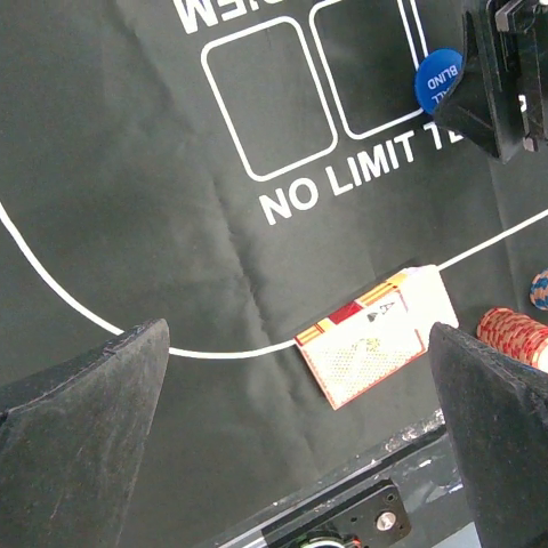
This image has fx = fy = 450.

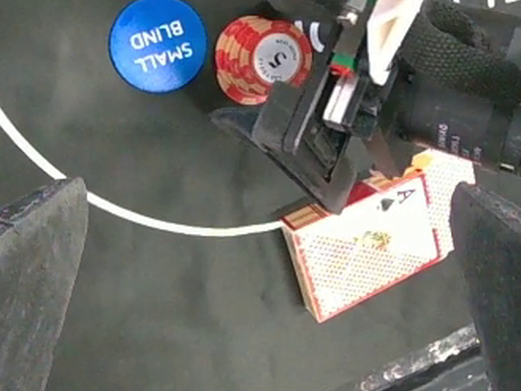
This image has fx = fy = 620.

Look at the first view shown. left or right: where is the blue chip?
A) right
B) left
A) right

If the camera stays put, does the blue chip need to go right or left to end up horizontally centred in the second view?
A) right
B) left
A) right

